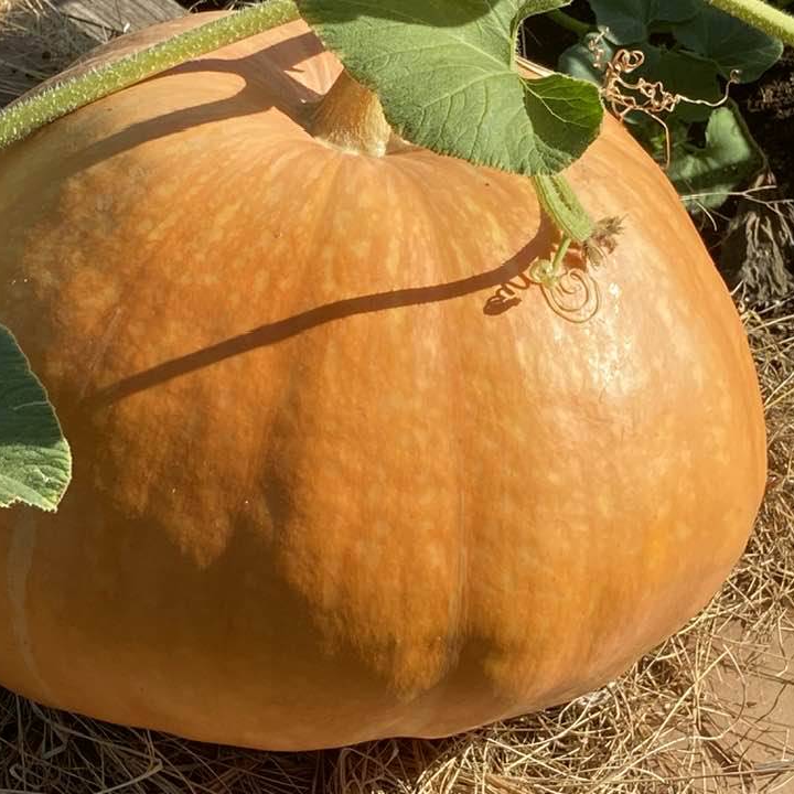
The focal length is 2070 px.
| distance camera to the large orange pumpkin located at (334,421) | 1.27 m. |
| distance camera to the pumpkin stem located at (352,119) | 1.37 m. |
| estimated width of the pumpkin stem located at (352,119) | 0.05 m. |
